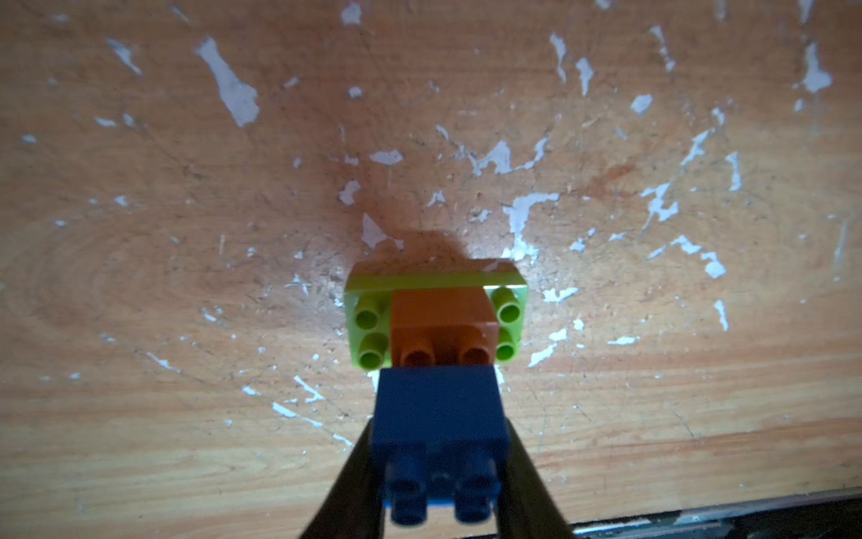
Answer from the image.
fingertips to the small blue brick, full move in tool frame pls
Right 0.001 meters, up 0.026 meters, back 0.019 meters
